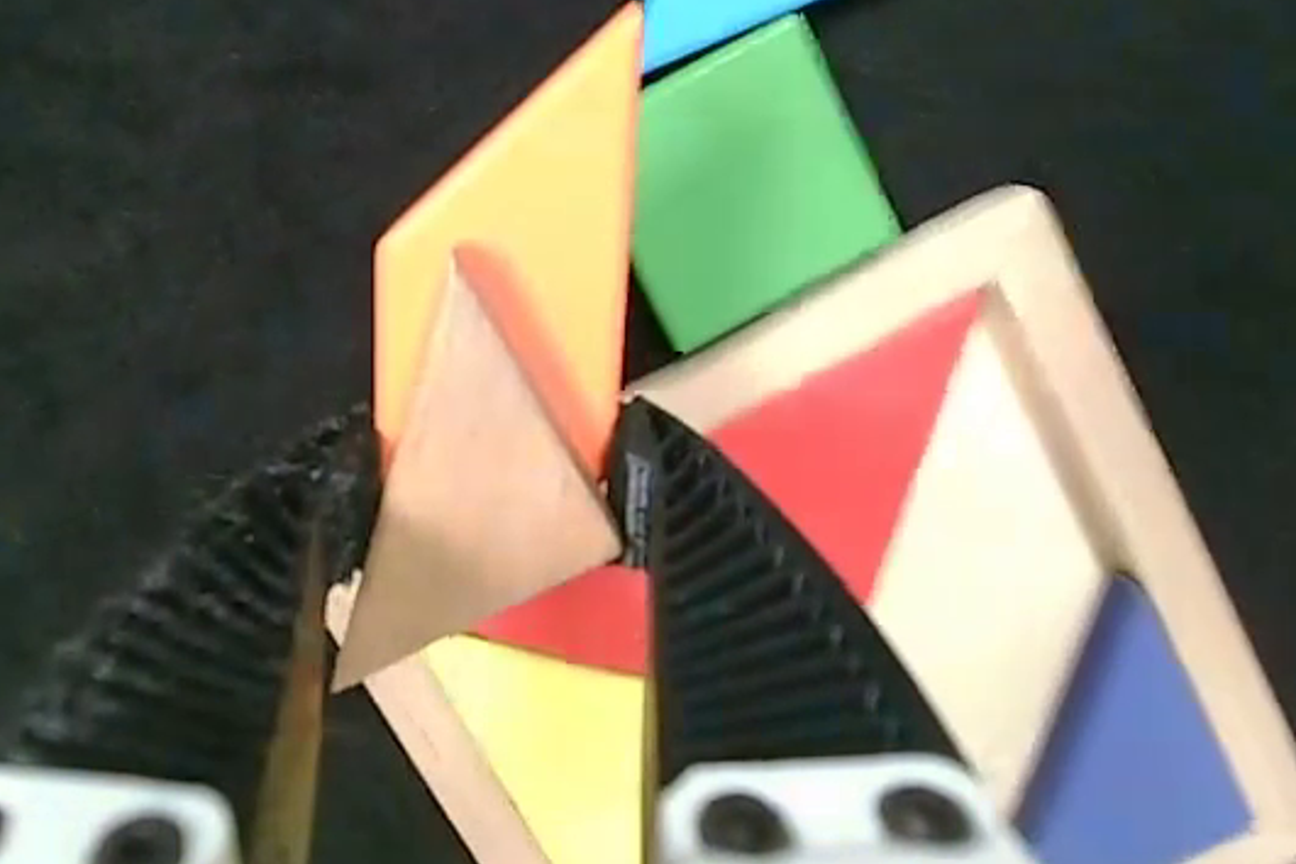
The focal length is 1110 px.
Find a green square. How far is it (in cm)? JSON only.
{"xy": [757, 184], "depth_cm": 15.6}
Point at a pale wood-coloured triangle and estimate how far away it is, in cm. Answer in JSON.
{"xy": [491, 518], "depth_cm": 12.2}
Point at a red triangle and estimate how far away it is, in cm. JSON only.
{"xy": [833, 447], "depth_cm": 16.6}
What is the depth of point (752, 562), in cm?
10.2
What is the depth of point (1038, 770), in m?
0.186
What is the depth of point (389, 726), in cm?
18.2
